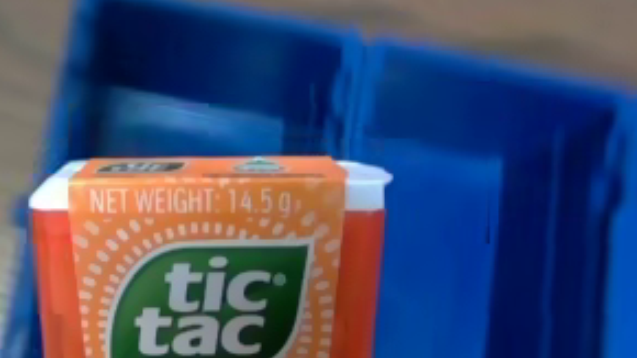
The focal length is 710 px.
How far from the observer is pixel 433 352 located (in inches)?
12.28

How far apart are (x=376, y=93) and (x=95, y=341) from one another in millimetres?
223

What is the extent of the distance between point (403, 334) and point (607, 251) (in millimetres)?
91

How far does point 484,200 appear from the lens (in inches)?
13.22

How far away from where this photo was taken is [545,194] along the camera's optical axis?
0.30m

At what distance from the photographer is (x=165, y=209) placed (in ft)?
0.23

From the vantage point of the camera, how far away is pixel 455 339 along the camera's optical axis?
12.43 inches

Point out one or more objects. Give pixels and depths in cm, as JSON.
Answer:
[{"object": "orange box", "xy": [209, 328], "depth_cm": 7.3}]

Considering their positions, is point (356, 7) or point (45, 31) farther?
point (356, 7)

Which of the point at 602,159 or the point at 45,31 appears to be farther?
the point at 45,31

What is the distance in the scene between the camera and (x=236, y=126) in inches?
12.28

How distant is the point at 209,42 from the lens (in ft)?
0.83

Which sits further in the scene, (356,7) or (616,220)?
(356,7)

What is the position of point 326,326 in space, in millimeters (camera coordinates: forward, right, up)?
(75, 1, -15)

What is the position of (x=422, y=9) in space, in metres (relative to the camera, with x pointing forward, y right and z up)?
(0.355, 0.047, 0.080)

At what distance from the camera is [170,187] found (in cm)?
7.0

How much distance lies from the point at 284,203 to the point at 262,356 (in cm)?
1.7
